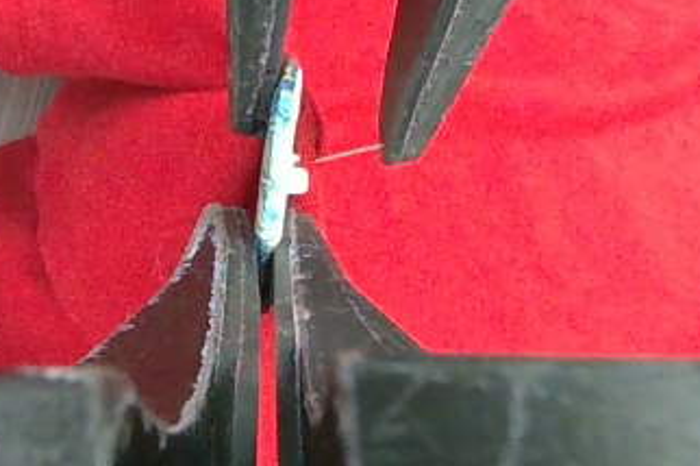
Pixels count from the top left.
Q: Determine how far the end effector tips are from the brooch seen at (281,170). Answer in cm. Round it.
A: 2 cm.
